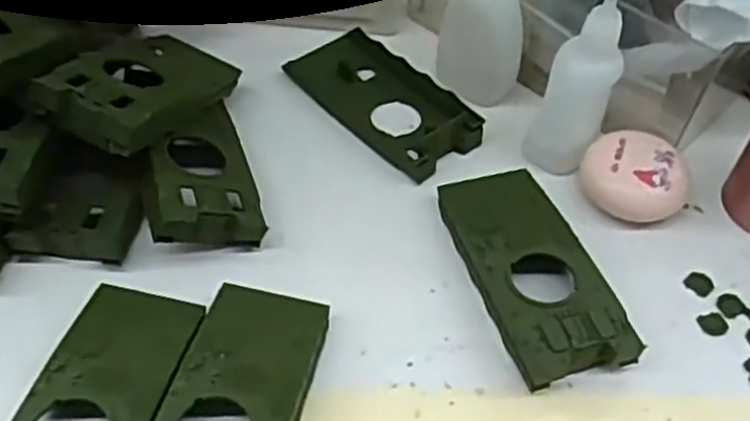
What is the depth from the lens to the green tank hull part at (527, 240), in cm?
33.3
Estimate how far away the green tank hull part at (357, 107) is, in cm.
40.4
